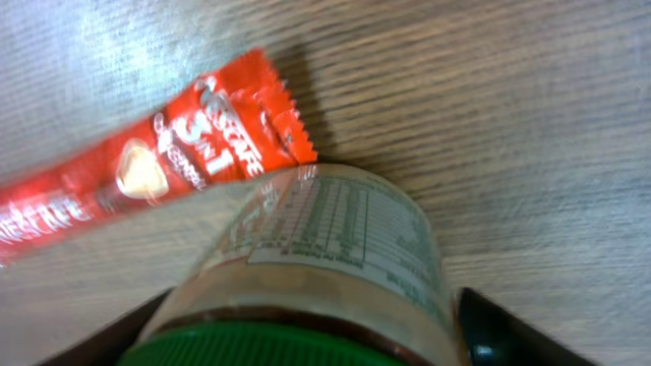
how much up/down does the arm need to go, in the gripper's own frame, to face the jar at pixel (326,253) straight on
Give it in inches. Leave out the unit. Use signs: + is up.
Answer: 1.2
